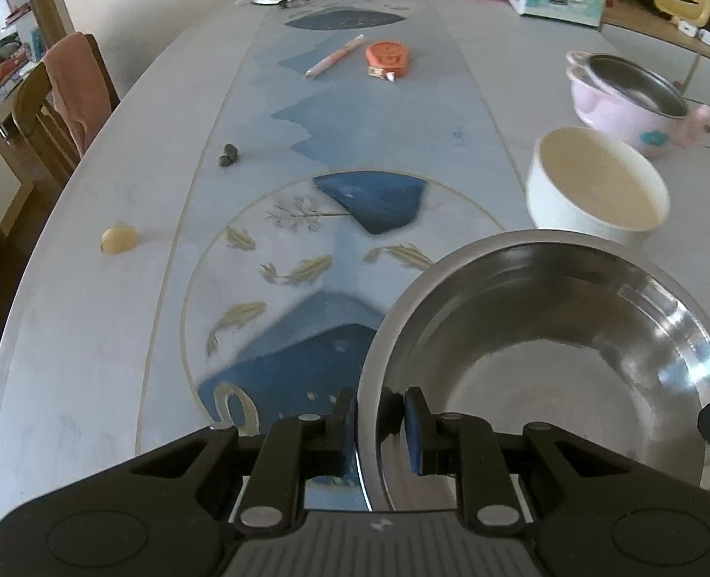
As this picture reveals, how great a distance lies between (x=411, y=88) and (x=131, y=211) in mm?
319

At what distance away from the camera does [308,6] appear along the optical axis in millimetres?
597

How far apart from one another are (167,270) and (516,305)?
250 mm

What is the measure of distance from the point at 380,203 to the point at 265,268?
102mm

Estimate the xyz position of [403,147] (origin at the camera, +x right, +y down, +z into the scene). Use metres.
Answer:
(0.043, -0.128, 0.349)

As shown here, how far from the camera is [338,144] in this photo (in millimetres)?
357

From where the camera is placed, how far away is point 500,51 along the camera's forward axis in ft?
1.521

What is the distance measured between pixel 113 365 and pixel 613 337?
0.320m

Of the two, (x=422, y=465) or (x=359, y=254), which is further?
(x=359, y=254)

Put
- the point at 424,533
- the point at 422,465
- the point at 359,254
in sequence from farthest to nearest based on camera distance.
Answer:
the point at 359,254, the point at 422,465, the point at 424,533

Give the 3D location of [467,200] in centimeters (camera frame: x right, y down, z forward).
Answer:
(9.0, -7.1, 31.0)

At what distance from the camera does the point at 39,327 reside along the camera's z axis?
0.898 feet

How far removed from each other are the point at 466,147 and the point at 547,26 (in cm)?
43.7

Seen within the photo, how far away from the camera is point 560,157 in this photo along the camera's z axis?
0.275m

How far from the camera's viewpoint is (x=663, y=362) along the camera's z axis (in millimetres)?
158

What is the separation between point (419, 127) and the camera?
0.366 m

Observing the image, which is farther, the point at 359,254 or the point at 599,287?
the point at 359,254

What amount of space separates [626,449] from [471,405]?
0.086 meters

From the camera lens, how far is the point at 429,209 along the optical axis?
1.006 feet

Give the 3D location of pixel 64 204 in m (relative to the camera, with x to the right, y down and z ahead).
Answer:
(-0.322, -0.095, 0.355)

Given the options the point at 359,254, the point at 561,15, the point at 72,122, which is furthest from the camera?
the point at 72,122

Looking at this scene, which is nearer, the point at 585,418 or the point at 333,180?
the point at 585,418

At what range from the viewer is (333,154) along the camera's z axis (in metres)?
0.349
